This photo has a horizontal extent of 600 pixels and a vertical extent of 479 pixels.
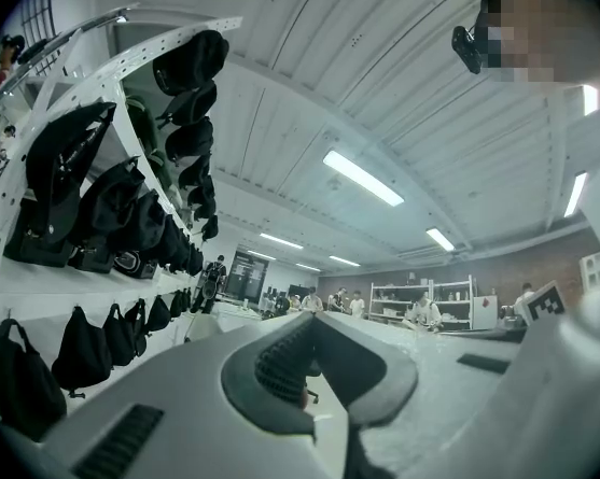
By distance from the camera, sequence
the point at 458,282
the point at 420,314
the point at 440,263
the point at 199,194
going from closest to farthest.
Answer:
the point at 199,194, the point at 420,314, the point at 458,282, the point at 440,263

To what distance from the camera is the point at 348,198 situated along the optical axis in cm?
262.5

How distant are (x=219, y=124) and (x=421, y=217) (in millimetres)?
3578

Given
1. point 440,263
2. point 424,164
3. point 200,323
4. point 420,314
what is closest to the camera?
point 200,323

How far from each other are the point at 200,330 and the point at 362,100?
2630mm

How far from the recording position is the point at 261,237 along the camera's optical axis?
4760 millimetres

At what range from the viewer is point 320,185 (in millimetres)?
2490

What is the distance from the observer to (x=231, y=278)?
463.3cm

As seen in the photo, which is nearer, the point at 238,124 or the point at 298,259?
the point at 238,124

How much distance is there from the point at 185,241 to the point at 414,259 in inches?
193.27

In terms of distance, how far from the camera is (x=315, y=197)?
282.2cm

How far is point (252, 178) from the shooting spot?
2660mm

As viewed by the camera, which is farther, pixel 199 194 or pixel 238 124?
pixel 238 124

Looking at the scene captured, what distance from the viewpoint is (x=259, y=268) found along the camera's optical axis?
4930 mm

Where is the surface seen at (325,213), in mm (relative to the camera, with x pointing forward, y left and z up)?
(3258, -527, 530)

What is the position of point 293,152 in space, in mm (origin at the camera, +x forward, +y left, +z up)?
(1964, 93, 1141)

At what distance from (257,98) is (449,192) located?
9.155 ft

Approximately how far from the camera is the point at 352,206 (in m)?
2.793

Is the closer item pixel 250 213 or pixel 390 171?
pixel 390 171

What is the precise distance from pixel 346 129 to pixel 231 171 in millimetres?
2083

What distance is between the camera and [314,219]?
10.632 feet

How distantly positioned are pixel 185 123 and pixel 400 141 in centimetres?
191.3

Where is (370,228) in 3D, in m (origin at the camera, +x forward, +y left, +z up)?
(3.427, -1.560, 0.236)
